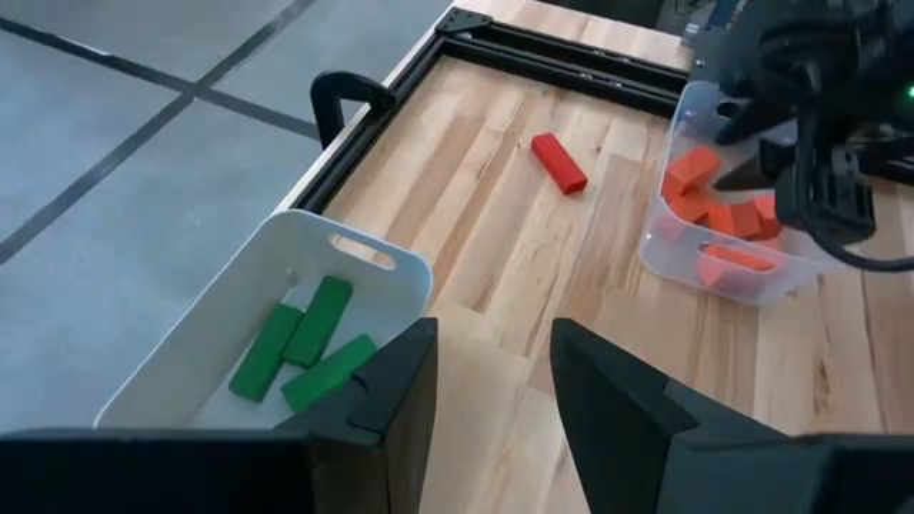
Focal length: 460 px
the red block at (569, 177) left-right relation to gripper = right
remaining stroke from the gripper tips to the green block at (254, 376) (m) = 0.198
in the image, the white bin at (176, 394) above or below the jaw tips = below
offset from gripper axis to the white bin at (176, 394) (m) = 0.203 to the left, 0.136 down
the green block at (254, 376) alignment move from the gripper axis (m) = 0.164 to the left, 0.143 down
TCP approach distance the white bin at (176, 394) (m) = 0.165
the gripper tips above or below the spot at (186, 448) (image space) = above
